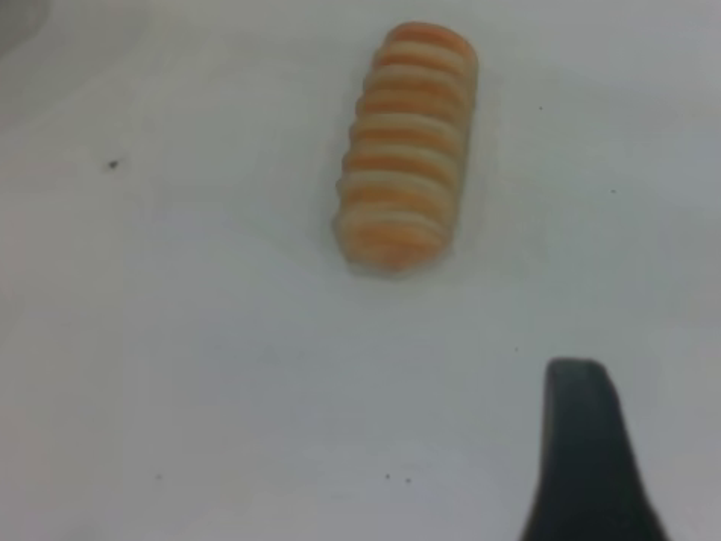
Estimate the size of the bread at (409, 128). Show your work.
Real span ≈ 14.2 cm
Edges: (386, 269), (427, 24)
Span in the image = √((427 - 386)² + (269 - 24)²) = 248 px
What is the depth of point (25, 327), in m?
0.472
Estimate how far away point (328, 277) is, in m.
0.487
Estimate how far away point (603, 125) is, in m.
0.534
